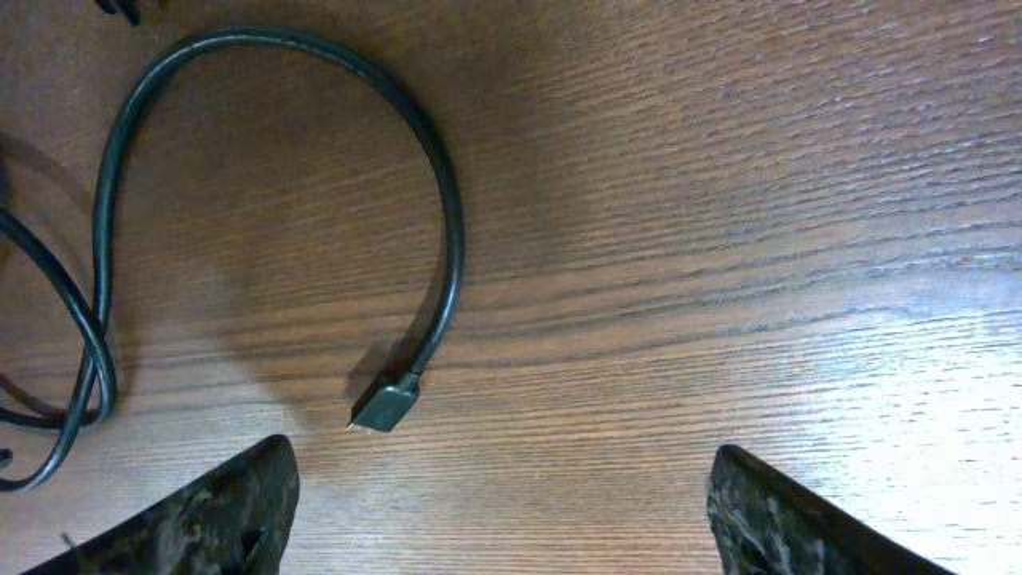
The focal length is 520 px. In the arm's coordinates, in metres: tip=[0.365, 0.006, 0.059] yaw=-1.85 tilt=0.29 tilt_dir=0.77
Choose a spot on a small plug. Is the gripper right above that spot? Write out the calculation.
Small plug: pixel (385, 404)
Going straight down, the gripper lands at: (564, 336)
Gap right in the picture: about -0.059 m
Gap up in the picture: about -0.029 m
Picture right, in the arm's axes = (cos(yaw), sin(yaw)) = (cos(-1.85), sin(-1.85)) = (-0.276, -0.961)
Picture up, in the arm's axes = (-sin(yaw), cos(yaw)) = (0.961, -0.276)
Move = gap right * picture right + gap up * picture up = -0.059 * (-0.276, -0.961) + (-0.029) * (0.961, -0.276) = (-0.012, 0.065) m
Goal = tip + move = (0.365, 0.006) + (-0.012, 0.065) = (0.353, 0.071) m
Length of the move = sqrt((-0.012)^2 + 0.065^2) = 0.066 m
Lined up (within 0.02 m)? 0.066 >= 0.02, so no
